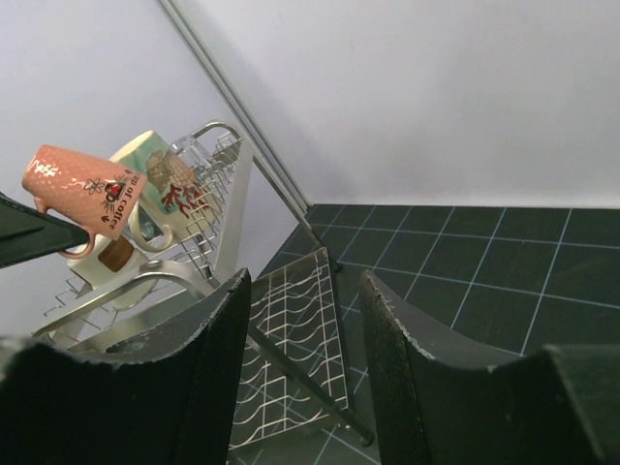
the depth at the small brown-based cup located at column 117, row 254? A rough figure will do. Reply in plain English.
The camera is separated from the small brown-based cup located at column 117, row 254 by 0.45 meters.
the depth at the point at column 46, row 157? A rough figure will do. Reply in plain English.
The camera is separated from the point at column 46, row 157 by 0.32 meters.
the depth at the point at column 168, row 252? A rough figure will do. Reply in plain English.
The camera is separated from the point at column 168, row 252 by 0.53 meters.
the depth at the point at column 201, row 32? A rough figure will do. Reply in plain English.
The camera is separated from the point at column 201, row 32 by 0.87 meters.
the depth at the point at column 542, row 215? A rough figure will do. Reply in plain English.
The camera is separated from the point at column 542, row 215 by 0.68 meters.
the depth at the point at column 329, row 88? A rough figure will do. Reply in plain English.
The camera is separated from the point at column 329, row 88 by 0.79 meters.
